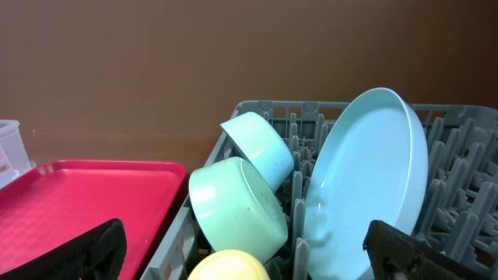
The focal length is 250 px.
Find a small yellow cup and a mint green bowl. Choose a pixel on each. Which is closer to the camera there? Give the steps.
Small yellow cup: at (230, 264), depth ~ 14.1 cm
Mint green bowl: at (237, 210), depth ~ 21.6 cm
Comparison: 14.1 < 21.6
Closer to the camera: small yellow cup
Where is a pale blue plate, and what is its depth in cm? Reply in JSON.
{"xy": [369, 177], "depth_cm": 25.5}
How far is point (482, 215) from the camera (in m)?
0.306
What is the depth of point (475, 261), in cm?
27.1
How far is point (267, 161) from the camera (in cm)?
29.7
